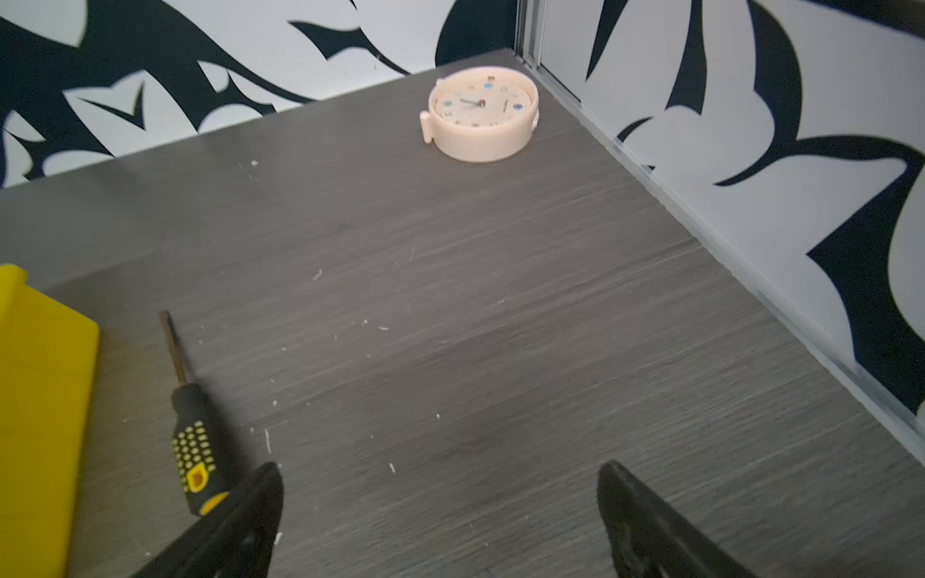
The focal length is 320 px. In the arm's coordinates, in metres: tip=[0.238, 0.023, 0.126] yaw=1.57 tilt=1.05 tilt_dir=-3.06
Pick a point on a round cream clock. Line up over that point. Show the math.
Round cream clock: at (480, 119)
Where the gripper would land: (475, 495)
Offset right in the picture ≈ 0.025 m
Offset up in the picture ≈ 0.311 m
Picture right, in the arm's axes = (cos(yaw), sin(yaw)) = (cos(1.57), sin(1.57)) = (0.001, 1.000)
Picture up, in the arm's axes = (-sin(yaw), cos(yaw)) = (-1.000, 0.001)
Move = offset right × picture right + offset up × picture up = 0.025 × (0.001, 1.000) + 0.311 × (-1.000, 0.001) = (-0.311, 0.025) m
New position = tip + move = (0.238, 0.023) + (-0.311, 0.025) = (-0.073, 0.048) m
Length of the move = √((-0.311)² + 0.025²) = 0.312 m
Lined up to begin with (within 0.02 m)? 0.312 ≥ 0.02, so no
